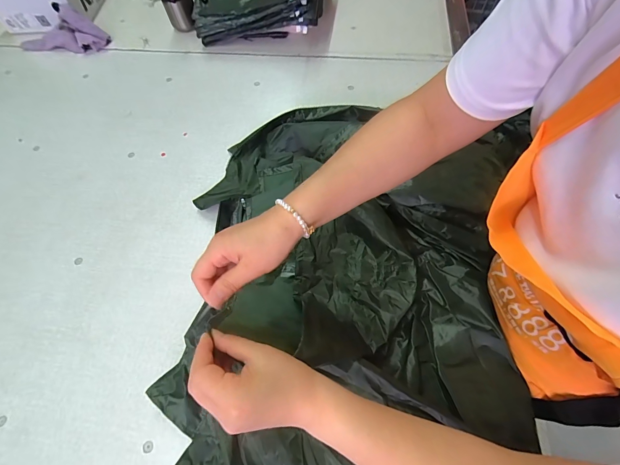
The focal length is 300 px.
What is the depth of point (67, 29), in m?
0.763
